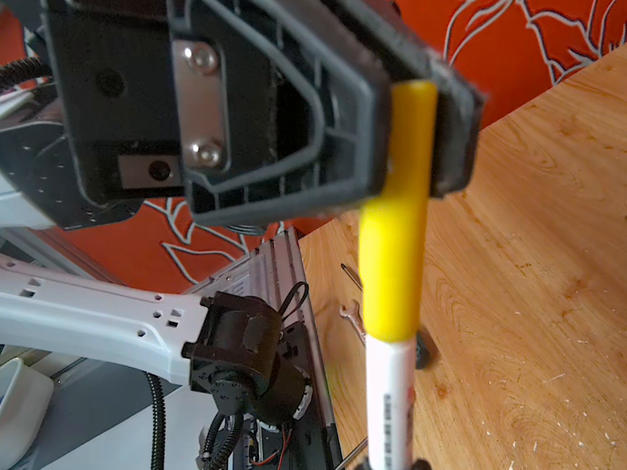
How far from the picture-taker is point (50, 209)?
23.5 cm

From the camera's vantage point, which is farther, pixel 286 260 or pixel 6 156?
pixel 286 260

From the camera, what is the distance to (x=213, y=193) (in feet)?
0.343

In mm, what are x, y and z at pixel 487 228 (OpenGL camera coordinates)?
(223, 9, -461)

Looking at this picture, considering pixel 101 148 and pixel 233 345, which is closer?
pixel 101 148

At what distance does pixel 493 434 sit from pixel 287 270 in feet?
1.274

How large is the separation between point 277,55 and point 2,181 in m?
0.215

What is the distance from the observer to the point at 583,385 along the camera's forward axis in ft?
0.947

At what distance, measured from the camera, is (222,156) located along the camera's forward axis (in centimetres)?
10.1

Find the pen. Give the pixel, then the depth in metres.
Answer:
(389,405), 0.075 metres

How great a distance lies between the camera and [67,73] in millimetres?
110

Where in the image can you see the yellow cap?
(394, 262)

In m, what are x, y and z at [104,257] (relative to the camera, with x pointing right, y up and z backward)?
(-0.318, -0.037, -0.691)

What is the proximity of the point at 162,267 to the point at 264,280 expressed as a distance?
188 millimetres

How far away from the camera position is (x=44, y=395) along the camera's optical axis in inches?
27.92

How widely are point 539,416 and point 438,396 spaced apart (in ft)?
0.311

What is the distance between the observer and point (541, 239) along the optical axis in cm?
40.8

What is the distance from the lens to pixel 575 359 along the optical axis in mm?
306

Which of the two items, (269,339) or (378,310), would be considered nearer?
(378,310)
